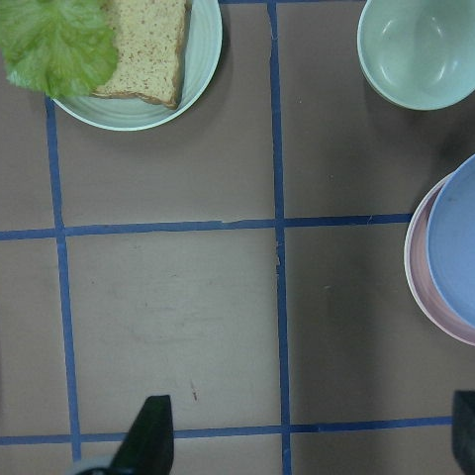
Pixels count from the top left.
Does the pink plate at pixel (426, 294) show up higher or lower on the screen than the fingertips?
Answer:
Higher
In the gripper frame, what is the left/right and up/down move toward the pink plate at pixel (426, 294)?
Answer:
Right: 15.1 centimeters, down: 4.1 centimeters
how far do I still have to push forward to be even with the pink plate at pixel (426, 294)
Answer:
~33.9 centimeters
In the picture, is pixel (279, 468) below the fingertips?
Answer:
Yes
